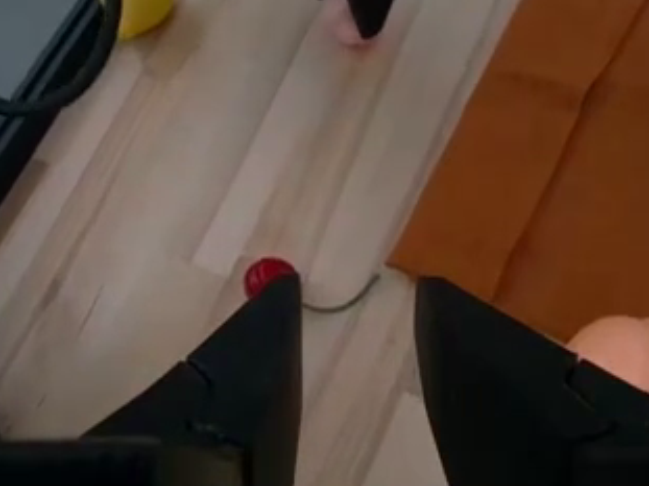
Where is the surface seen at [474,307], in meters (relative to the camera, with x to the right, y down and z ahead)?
(0.020, 0.009, 0.093)

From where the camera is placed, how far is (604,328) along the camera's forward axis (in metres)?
0.236

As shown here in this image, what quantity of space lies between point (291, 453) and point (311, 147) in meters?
0.266

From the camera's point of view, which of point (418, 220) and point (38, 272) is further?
point (38, 272)

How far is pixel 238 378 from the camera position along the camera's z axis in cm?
7.1

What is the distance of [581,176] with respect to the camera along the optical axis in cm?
29.6

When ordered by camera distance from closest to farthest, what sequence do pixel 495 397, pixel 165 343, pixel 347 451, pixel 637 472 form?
pixel 637 472
pixel 495 397
pixel 347 451
pixel 165 343

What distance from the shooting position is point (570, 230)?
287 mm

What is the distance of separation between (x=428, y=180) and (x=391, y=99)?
57mm

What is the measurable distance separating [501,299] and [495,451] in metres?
0.214

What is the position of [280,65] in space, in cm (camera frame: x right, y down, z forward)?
(-2.5, -10.0, 37.3)

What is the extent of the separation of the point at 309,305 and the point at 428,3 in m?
0.179

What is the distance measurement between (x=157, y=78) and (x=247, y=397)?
0.359 metres

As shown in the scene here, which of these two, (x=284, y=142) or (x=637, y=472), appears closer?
(x=637, y=472)

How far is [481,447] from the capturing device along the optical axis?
0.264 feet

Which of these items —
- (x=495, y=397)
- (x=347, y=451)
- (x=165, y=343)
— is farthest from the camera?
(x=165, y=343)

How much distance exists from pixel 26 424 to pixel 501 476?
0.307 metres

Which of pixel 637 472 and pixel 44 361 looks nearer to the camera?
pixel 637 472

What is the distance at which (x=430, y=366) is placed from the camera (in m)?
0.097

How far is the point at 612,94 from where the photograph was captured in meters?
0.307

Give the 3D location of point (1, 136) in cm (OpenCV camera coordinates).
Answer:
(-19.4, -6.4, 39.2)

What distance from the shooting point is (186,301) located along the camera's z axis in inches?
12.97

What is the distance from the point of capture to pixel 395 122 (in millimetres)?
338
